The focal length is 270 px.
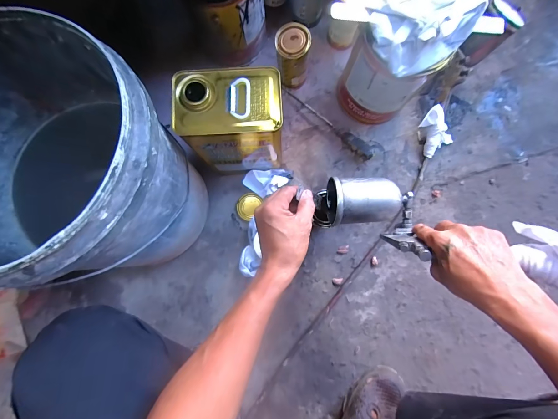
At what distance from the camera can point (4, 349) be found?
1.408ft

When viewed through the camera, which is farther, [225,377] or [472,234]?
[472,234]

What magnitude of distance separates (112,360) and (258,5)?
0.65m

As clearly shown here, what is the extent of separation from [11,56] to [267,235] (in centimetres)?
41.0

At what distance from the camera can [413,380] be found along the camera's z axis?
0.62 m

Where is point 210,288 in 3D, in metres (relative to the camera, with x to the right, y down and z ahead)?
(-0.157, 0.182, 0.622)

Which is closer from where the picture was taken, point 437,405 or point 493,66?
point 437,405

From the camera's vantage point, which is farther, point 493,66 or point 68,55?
point 493,66

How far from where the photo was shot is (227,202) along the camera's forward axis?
24.67 inches

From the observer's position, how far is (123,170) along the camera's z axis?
0.28 metres

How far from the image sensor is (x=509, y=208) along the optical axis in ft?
2.10

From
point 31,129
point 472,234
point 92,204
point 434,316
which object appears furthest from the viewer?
point 434,316

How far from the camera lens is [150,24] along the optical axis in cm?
65.5

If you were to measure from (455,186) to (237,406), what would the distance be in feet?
2.06

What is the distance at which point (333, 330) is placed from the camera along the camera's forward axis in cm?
61.6

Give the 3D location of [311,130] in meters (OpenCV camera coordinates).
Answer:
(0.080, -0.193, 0.661)

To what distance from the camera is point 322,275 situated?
24.71 inches

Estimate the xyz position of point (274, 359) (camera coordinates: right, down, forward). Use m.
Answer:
(-0.011, 0.341, 0.616)

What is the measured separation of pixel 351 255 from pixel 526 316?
36.0cm

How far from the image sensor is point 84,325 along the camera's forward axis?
0.31 metres

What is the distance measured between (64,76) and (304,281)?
56.9 cm

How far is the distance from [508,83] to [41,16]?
2.964 feet

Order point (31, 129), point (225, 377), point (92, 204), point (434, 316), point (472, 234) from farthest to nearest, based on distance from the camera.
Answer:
point (434, 316)
point (31, 129)
point (472, 234)
point (225, 377)
point (92, 204)
